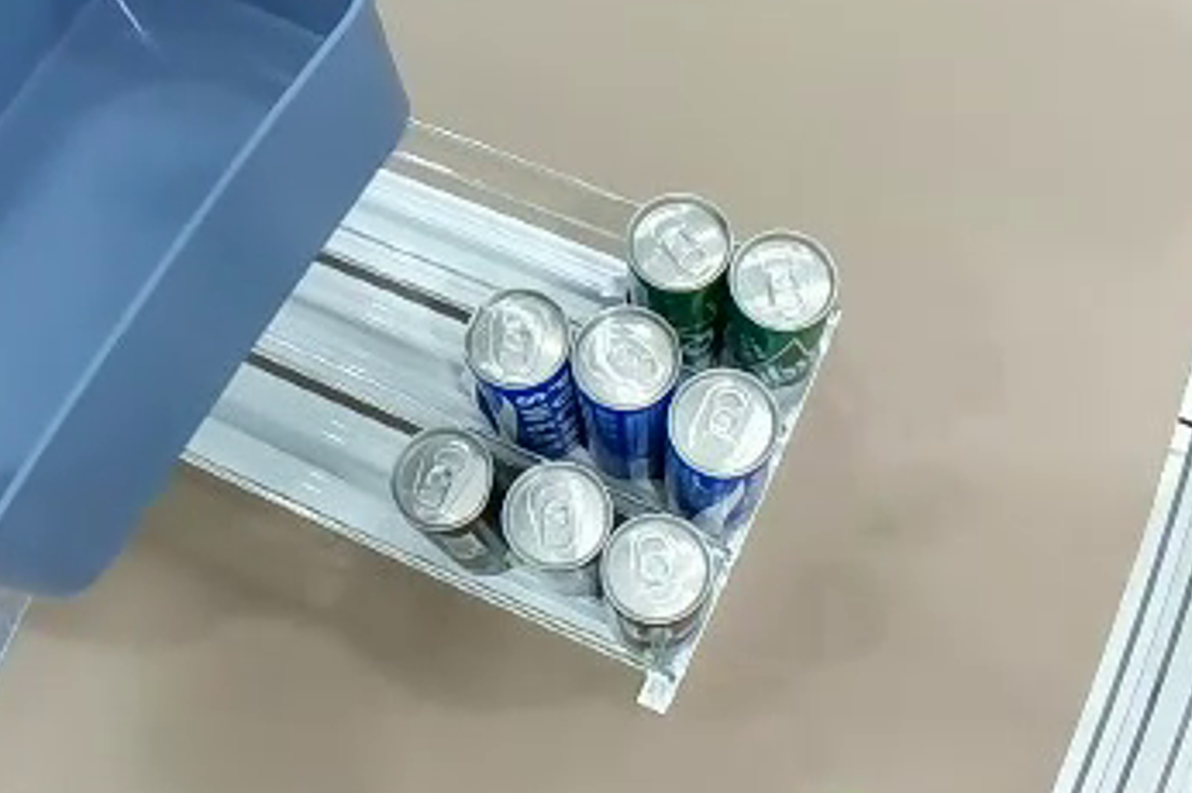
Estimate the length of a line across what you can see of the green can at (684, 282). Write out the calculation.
Real size ≈ 4.4 cm
Edges: (632, 282), (725, 282)
Apparent size = 725 - 632 = 93 px
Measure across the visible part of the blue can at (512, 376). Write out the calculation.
Real size ≈ 4.4 cm
Edges: (477, 381), (569, 369)
Apparent size = √((569 - 477)² + (381 - 369)²) = 93 px
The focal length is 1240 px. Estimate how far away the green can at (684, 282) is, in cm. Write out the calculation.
Distance = focal length · real size / apparent size = 1240 · 4.4 / 93 = 58.7 cm
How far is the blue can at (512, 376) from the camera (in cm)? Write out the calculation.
Distance = focal length · real size / apparent size = 1240 · 4.4 / 93 = 58.7 cm
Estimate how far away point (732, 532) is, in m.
0.67
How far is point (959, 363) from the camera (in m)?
0.69
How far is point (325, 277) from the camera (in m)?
0.76
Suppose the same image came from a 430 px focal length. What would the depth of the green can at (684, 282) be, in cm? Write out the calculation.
Distance = focal length · real size / apparent size = 430 · 4.4 / 93 = 20.3 cm
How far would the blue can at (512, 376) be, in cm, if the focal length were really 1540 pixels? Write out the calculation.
Distance = focal length · real size / apparent size = 1540 · 4.4 / 93 = 72.9 cm
